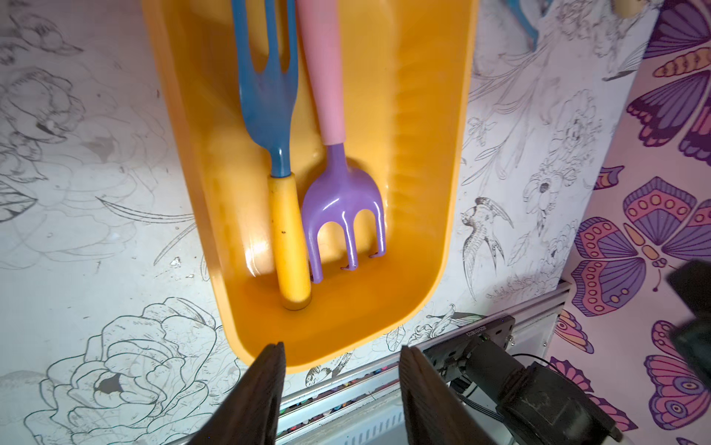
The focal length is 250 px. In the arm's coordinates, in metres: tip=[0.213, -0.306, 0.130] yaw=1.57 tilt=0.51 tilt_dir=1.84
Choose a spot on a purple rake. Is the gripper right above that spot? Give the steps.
Purple rake: pixel (342, 204)
Where the gripper would land: (281, 256)
Error right in the image ≈ 0.050 m
Error up in the image ≈ 0.027 m
Image right, in the arm's axes = (cos(yaw), sin(yaw)) = (cos(1.57), sin(1.57)) = (0.001, 1.000)
Image up, in the arm's axes = (-sin(yaw), cos(yaw)) = (-1.000, 0.001)
Move = error right × image right + error up × image up = 0.050 × (0.001, 1.000) + 0.027 × (-1.000, 0.001) = (-0.027, 0.050) m
Goal = tip + move = (0.213, -0.306) + (-0.027, 0.050) = (0.186, -0.256) m
Length of the move = √((-0.027)² + 0.050²) = 0.057 m
Lined up (within 0.02 m)? 0.057 ≥ 0.02, so no
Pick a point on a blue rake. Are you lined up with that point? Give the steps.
Blue rake: pixel (265, 96)
Where the gripper would land: (281, 256)
Error right in the image ≈ -0.001 m
Error up in the image ≈ 0.093 m
Image right, in the arm's axes = (cos(yaw), sin(yaw)) = (cos(1.57), sin(1.57)) = (0.001, 1.000)
Image up, in the arm's axes = (-sin(yaw), cos(yaw)) = (-1.000, 0.001)
Move = error right × image right + error up × image up = -0.001 × (0.001, 1.000) + 0.093 × (-1.000, 0.001) = (-0.093, -0.001) m
Goal = tip + move = (0.213, -0.306) + (-0.093, -0.001) = (0.120, -0.307) m
Length of the move = √((-0.093)² + (-0.001)²) = 0.093 m
Lined up (within 0.02 m)? 0.093 ≥ 0.02, so no
